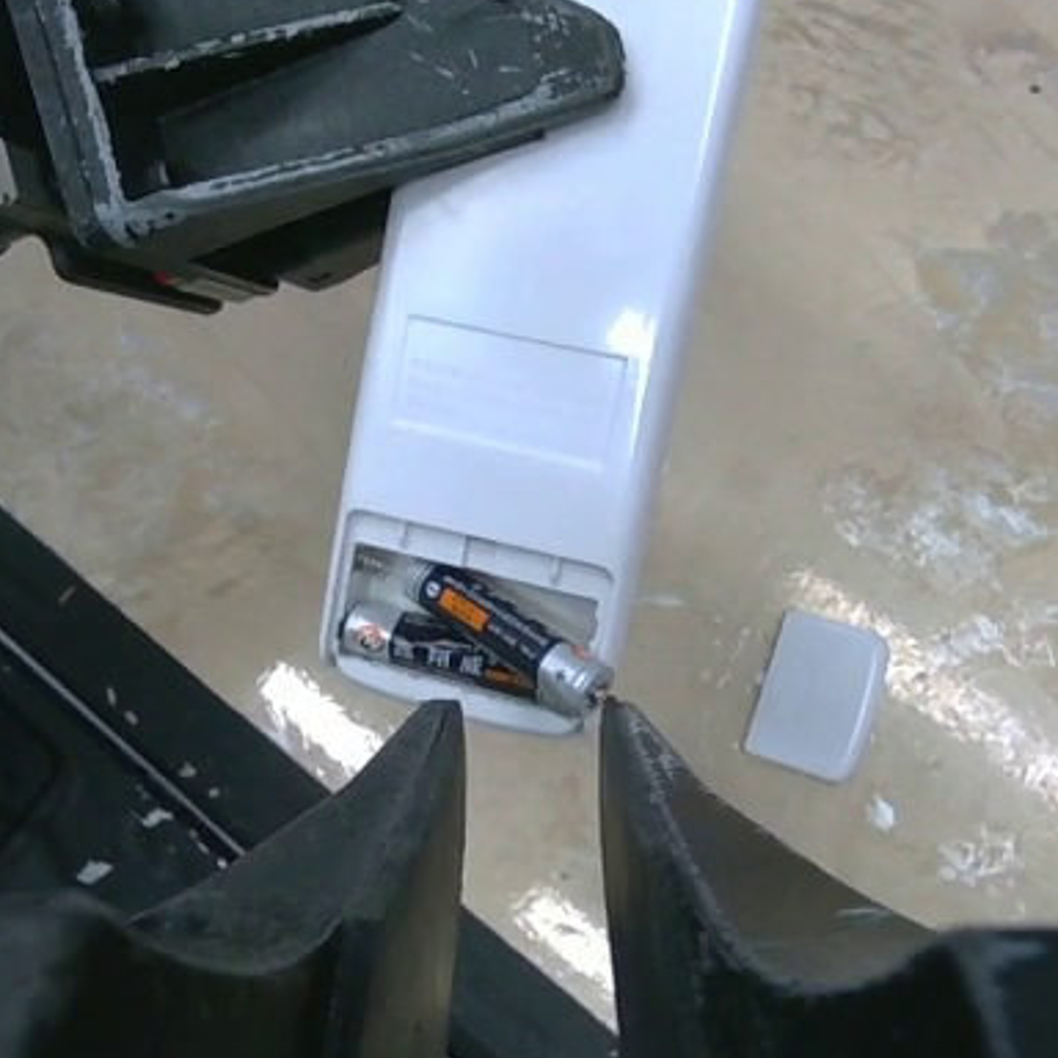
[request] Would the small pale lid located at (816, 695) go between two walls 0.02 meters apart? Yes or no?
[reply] No.
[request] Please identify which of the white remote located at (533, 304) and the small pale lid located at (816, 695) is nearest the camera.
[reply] The white remote.
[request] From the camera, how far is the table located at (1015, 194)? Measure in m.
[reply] Roughly 0.361 meters.
